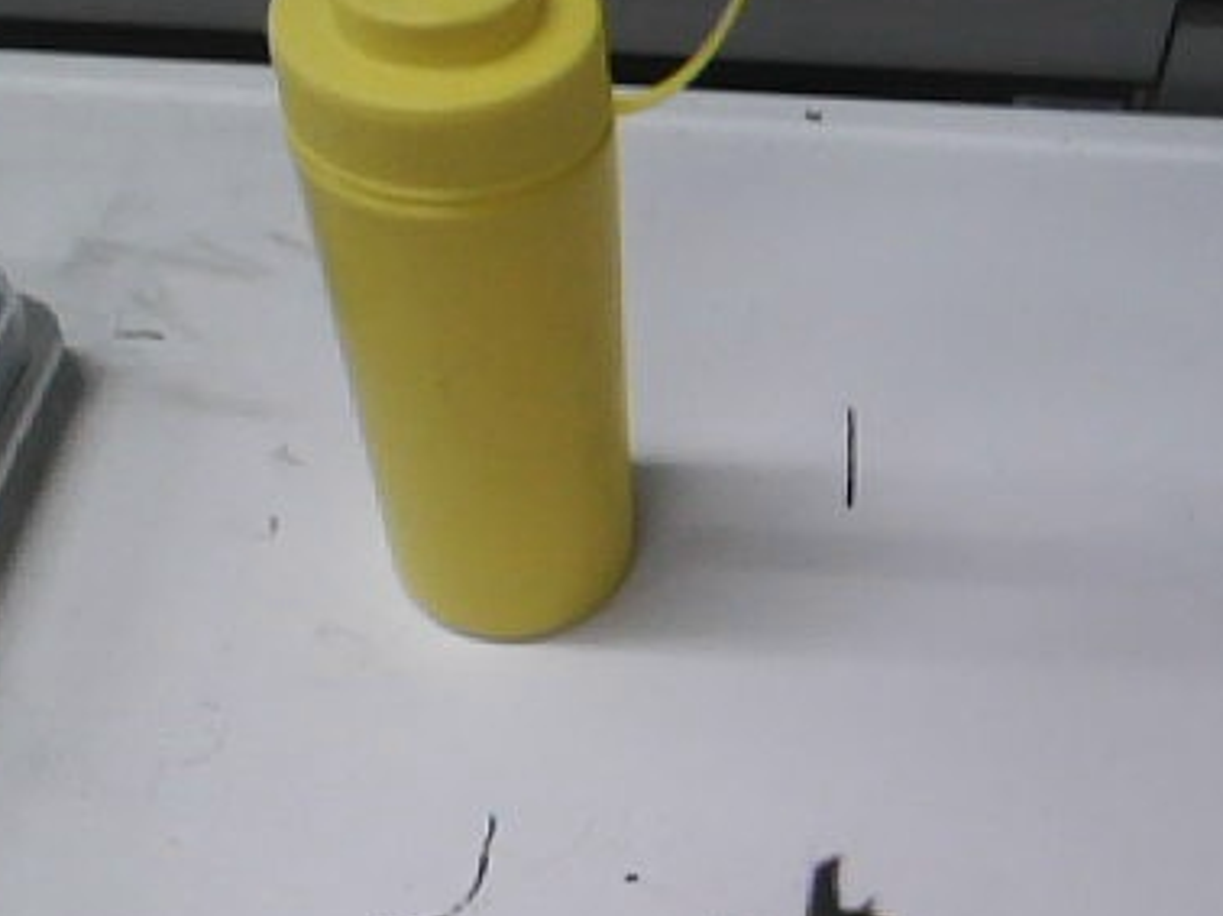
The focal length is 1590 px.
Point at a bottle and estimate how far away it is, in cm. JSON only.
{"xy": [438, 37], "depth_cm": 27.7}
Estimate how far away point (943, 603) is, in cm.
42.1
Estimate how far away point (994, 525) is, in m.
0.438
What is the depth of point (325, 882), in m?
0.364
